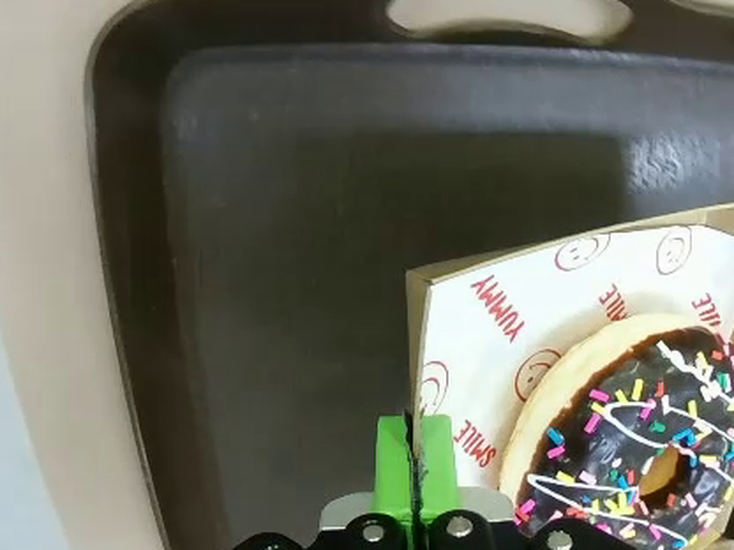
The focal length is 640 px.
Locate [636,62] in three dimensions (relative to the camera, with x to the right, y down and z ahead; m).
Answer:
(0.100, -0.080, 0.216)

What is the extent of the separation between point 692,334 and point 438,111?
0.117m

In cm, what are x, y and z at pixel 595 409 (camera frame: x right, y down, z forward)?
(5.9, 3.5, 15.6)

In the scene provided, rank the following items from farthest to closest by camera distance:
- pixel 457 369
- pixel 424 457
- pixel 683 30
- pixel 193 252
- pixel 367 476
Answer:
pixel 367 476 > pixel 193 252 > pixel 683 30 > pixel 457 369 > pixel 424 457

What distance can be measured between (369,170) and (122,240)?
95 millimetres

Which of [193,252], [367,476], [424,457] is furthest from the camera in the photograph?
[367,476]

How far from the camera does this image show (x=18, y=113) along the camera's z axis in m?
0.226

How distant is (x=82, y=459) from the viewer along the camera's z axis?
279 millimetres

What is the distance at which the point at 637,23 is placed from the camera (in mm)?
202

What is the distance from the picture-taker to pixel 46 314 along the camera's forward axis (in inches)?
10.03

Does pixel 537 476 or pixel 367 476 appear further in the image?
pixel 367 476

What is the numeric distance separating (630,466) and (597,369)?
0.034 metres

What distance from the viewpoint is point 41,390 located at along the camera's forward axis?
0.267m

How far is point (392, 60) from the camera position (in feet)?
0.712

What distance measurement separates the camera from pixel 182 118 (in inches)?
8.80

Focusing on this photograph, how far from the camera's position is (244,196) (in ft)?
0.766

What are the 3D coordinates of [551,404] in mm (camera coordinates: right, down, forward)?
(46, 33, 155)

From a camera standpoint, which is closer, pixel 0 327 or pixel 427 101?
pixel 427 101

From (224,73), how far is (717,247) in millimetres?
173

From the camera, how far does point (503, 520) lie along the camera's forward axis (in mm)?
107

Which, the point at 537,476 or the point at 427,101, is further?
the point at 427,101

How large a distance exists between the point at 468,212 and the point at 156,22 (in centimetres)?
13.2

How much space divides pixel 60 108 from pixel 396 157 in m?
0.133
